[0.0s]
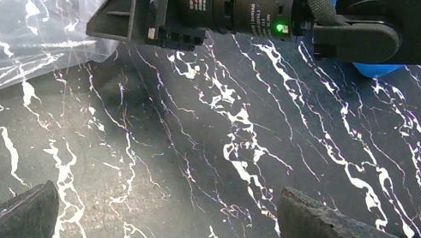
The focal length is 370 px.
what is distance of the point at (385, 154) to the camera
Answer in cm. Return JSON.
{"result_cm": 52.9}
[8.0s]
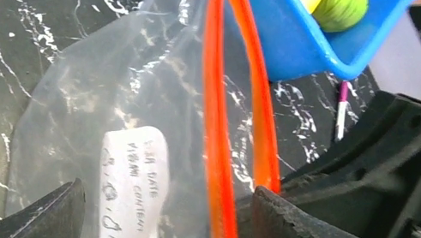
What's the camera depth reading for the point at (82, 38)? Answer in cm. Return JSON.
{"result_cm": 40.0}
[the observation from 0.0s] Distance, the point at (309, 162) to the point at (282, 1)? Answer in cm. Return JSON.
{"result_cm": 24.8}
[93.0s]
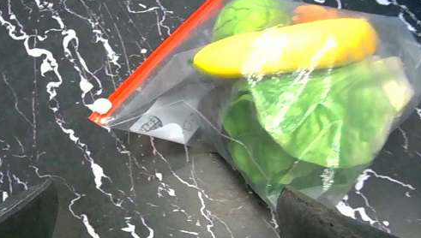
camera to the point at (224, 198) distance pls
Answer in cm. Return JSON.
{"result_cm": 37.4}
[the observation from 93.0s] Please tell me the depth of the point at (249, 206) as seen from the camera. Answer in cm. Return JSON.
{"result_cm": 37.0}
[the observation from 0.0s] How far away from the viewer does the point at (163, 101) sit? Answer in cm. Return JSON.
{"result_cm": 43.1}
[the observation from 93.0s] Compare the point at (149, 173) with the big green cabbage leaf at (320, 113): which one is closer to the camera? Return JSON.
{"result": "big green cabbage leaf at (320, 113)"}
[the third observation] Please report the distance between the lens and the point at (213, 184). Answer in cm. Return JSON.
{"result_cm": 38.0}
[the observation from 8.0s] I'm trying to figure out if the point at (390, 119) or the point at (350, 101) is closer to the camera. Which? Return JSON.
{"result": "point at (390, 119)"}
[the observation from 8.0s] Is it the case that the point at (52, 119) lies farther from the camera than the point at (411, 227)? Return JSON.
{"result": true}
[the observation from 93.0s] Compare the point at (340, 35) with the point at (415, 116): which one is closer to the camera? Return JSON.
{"result": "point at (340, 35)"}
